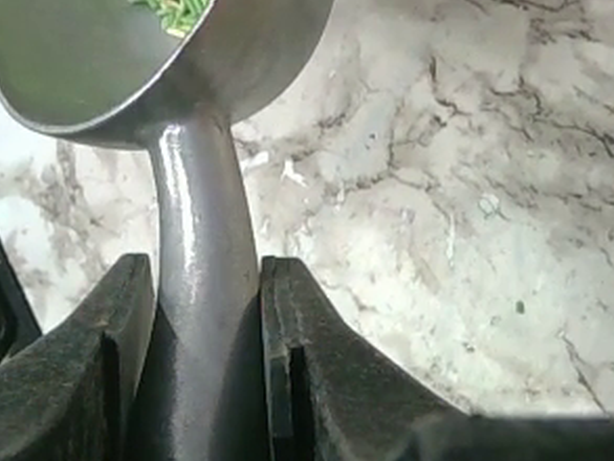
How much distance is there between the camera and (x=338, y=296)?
12.33 inches

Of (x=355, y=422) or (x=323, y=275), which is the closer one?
(x=355, y=422)

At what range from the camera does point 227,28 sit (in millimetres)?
129

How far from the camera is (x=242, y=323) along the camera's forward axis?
0.122m

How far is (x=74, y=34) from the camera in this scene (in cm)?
17.5

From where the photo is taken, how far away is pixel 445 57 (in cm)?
29.8

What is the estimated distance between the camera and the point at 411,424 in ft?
0.251

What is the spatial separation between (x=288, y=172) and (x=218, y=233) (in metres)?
0.218

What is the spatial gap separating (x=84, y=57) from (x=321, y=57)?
185 mm

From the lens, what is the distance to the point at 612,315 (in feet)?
0.783

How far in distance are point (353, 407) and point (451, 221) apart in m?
0.207

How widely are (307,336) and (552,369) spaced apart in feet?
0.538

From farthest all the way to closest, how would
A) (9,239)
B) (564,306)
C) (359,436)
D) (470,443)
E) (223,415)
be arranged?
1. (9,239)
2. (564,306)
3. (223,415)
4. (359,436)
5. (470,443)

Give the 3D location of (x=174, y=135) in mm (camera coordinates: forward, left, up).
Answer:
(140, 23, 16)

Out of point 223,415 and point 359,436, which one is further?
point 223,415

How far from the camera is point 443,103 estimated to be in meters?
0.295

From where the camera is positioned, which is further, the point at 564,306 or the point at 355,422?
the point at 564,306

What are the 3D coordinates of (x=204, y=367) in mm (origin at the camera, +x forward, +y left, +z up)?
(115, 14, -19)

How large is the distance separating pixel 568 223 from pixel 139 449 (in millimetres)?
178

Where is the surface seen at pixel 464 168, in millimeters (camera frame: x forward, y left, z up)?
(283, -53, 21)

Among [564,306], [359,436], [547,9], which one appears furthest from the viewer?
[547,9]

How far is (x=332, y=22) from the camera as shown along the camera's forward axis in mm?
346

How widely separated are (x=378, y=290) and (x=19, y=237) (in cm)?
30.3
